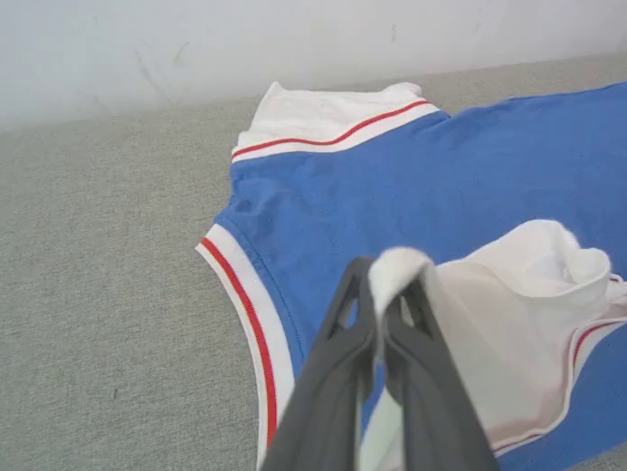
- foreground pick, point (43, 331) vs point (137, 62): point (43, 331)
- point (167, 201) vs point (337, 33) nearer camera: point (167, 201)
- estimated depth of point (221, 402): 0.24 m
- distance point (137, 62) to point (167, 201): 0.23 m
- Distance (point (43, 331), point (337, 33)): 0.39 m
